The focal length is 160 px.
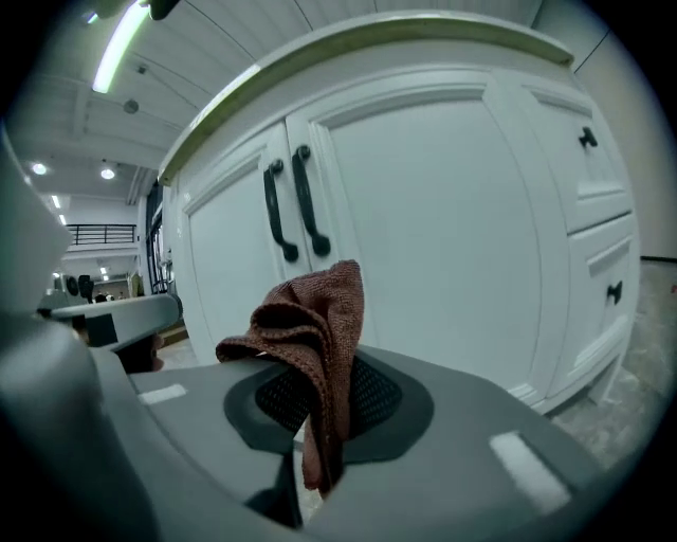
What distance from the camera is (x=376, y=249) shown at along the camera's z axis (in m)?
0.144

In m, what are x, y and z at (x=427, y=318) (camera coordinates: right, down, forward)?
(0.084, 0.049, 0.135)

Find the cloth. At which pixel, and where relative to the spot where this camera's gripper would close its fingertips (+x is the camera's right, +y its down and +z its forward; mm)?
[312, 324], offset (-6, -23, -27)

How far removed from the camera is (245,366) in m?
0.061

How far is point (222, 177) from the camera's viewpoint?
197mm

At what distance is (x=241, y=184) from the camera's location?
0.631ft

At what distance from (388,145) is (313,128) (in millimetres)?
89

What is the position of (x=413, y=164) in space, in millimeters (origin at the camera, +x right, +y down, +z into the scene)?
(71, -95, 128)

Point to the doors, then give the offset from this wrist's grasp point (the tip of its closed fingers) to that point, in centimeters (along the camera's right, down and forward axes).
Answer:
(423, 222), offset (8.3, -9.1, 2.4)

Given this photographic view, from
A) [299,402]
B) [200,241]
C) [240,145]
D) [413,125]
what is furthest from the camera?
[200,241]

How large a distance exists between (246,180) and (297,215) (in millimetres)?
108

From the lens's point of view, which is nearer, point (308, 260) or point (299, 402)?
point (299, 402)

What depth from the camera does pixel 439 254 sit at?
12.8 centimetres

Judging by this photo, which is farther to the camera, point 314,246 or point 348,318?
point 314,246

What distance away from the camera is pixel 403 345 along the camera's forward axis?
0.142 metres

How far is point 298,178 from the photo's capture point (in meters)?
0.133

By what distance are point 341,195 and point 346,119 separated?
0.312ft

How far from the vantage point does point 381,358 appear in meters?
0.077

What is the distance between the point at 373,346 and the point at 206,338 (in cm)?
30.5
